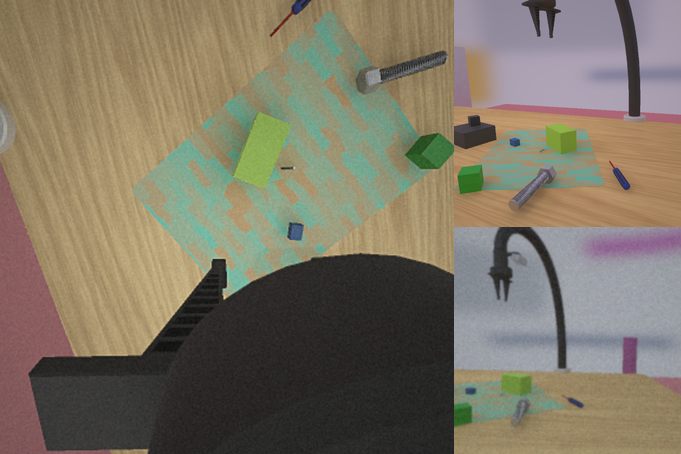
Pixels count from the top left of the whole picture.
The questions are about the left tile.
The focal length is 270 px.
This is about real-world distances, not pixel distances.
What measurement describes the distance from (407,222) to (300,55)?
323mm

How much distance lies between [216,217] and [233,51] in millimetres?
256

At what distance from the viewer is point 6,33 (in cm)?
39.3

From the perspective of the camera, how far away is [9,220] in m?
1.237

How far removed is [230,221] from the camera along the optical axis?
0.459m

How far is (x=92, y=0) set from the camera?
387mm

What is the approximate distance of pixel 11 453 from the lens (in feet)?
4.962

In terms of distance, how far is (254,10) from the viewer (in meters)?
0.396

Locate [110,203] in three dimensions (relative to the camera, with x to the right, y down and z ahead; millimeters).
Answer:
(-197, -39, 449)

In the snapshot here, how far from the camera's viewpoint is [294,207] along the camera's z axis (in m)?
0.457

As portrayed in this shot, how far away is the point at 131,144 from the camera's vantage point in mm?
430

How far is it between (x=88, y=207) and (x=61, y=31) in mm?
264

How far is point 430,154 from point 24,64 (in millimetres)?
626

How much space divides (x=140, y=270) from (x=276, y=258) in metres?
0.241

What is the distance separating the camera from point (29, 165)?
43.2cm

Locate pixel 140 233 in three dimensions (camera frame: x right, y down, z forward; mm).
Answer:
(-149, 11, 461)

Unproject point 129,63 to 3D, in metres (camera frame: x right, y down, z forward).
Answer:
(-0.149, -0.249, 0.406)
